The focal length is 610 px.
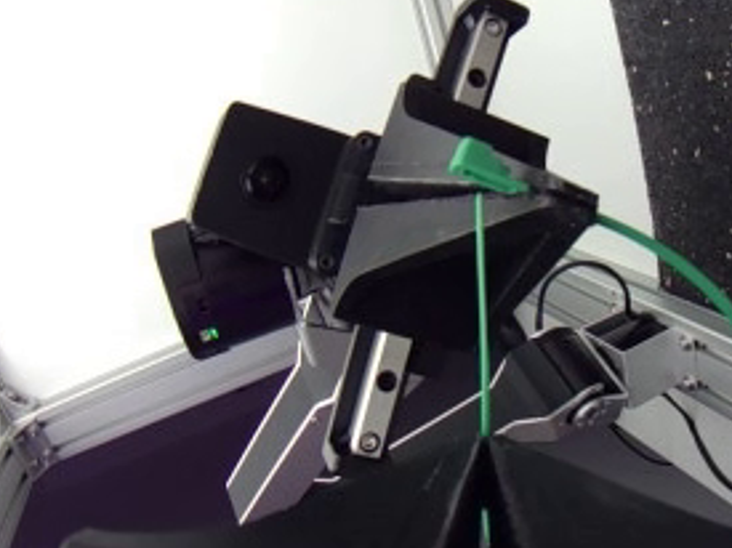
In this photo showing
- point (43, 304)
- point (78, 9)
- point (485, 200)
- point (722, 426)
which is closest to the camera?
point (485, 200)

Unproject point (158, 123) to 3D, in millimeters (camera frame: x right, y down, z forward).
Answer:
(-273, -190, 735)

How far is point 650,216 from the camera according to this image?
0.493 metres

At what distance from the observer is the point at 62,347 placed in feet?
2.512

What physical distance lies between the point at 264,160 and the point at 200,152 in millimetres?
605

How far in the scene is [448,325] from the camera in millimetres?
167

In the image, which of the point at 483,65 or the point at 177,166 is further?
the point at 177,166

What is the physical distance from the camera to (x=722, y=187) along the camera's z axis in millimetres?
374

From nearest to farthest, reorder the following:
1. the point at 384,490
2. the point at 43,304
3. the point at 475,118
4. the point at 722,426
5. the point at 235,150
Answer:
the point at 384,490, the point at 475,118, the point at 235,150, the point at 722,426, the point at 43,304

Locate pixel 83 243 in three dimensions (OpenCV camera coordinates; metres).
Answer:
(-0.379, -0.041, 0.745)

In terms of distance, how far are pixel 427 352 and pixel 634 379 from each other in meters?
0.332

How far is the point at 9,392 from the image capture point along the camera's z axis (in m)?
0.740

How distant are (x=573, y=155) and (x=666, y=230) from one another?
162mm

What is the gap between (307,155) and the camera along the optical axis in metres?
0.199

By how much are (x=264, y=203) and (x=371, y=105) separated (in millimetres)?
630

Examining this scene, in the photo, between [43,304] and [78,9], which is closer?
[78,9]

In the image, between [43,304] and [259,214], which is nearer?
[259,214]

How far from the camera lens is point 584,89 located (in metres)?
0.526

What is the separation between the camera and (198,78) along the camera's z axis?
73.2 cm

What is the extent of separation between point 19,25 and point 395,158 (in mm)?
744

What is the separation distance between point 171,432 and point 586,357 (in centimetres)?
139.9

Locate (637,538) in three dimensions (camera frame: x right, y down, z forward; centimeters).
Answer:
(2.5, 2.6, 5.0)

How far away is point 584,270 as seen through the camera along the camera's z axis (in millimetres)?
592
